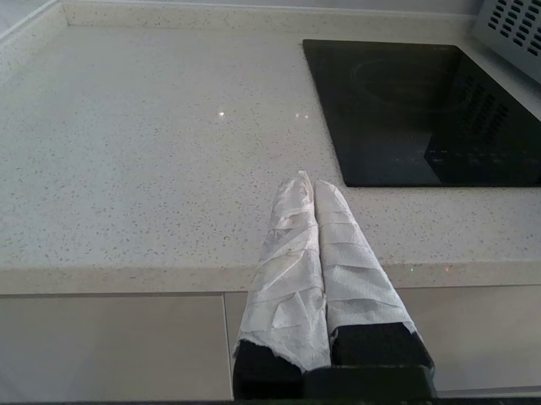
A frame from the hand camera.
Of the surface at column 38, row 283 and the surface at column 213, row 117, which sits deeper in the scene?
The surface at column 213, row 117.

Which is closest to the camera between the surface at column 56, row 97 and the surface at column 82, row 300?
The surface at column 82, row 300.

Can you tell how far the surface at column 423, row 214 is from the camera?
Approx. 37.5 centimeters.

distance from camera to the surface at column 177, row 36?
Approx. 73.5 centimeters.

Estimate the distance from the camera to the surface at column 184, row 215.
Approx. 36.3 centimeters.

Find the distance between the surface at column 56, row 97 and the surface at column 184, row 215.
Approx. 32.7 centimeters.

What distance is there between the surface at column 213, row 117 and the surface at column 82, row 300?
Approx. 28.2 centimeters.

